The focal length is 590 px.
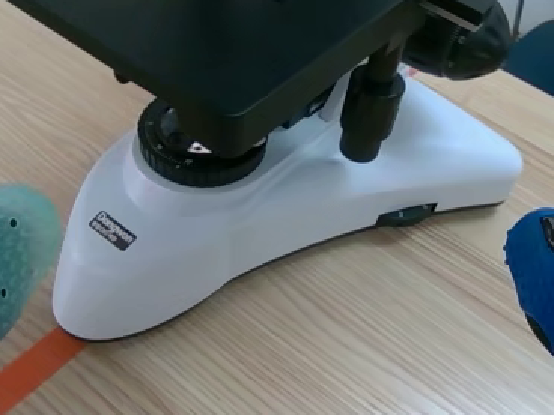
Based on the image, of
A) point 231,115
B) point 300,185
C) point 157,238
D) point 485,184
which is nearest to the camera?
point 231,115

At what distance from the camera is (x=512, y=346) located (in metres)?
0.332

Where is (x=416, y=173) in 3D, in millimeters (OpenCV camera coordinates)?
(84, -20, 348)

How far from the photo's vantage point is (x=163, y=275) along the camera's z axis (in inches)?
11.35

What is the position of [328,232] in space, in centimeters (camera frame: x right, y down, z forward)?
(3.1, 1.5, 34.5)

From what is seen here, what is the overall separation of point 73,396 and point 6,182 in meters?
0.152

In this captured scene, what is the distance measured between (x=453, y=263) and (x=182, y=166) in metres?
0.185

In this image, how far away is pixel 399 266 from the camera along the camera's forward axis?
1.188ft

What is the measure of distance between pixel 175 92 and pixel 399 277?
0.222m

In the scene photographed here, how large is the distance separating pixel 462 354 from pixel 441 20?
0.183 metres

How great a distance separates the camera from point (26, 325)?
317 mm

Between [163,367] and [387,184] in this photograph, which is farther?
[387,184]

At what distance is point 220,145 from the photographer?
0.591 ft

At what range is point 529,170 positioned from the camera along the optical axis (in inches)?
16.91

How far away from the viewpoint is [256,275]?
0.349 meters

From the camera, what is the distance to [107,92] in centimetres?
43.9

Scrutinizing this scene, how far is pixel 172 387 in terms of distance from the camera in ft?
0.990

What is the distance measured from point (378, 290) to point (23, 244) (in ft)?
0.883

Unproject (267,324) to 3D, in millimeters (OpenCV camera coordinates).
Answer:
(-5, 65, 329)

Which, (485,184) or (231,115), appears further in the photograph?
(485,184)

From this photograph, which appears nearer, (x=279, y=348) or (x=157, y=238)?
(x=157, y=238)

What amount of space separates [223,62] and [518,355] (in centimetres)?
24.8

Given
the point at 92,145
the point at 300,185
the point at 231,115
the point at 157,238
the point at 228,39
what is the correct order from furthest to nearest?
1. the point at 92,145
2. the point at 300,185
3. the point at 157,238
4. the point at 228,39
5. the point at 231,115
